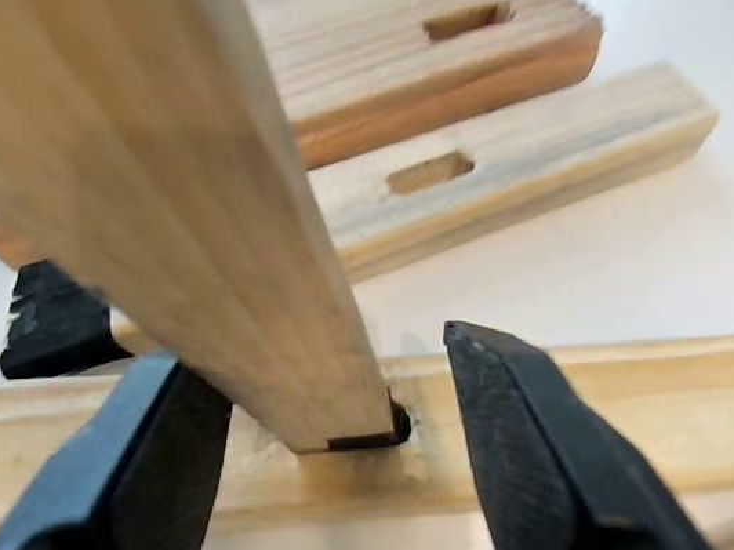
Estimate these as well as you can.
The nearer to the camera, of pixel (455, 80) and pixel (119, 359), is pixel (119, 359).
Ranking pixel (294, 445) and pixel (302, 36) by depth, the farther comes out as pixel (302, 36).
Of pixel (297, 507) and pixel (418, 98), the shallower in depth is pixel (297, 507).
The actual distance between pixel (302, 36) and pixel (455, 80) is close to 5.8 centimetres.
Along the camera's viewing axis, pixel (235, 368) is 6.6 centimetres out.
